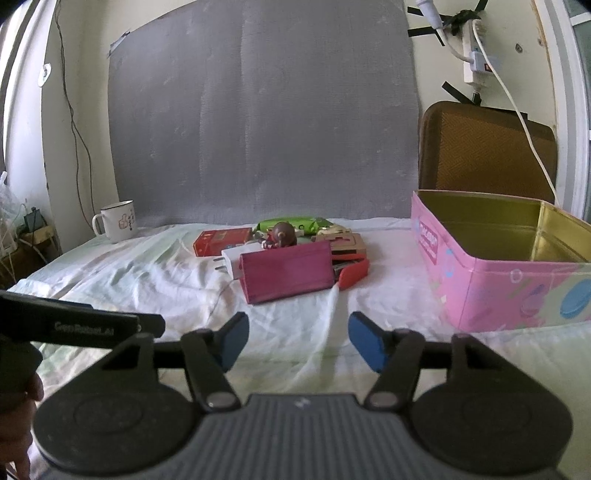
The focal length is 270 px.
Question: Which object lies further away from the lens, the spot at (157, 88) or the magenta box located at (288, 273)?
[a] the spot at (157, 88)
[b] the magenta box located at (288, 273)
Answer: [a] the spot at (157, 88)

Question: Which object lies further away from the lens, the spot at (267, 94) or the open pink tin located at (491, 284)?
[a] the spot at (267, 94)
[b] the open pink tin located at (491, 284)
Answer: [a] the spot at (267, 94)

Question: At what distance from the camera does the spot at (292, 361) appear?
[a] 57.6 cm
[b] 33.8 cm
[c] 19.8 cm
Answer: [c] 19.8 cm

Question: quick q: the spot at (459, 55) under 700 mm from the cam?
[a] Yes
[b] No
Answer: [a] Yes

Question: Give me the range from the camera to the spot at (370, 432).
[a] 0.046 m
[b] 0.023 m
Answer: [a] 0.046 m

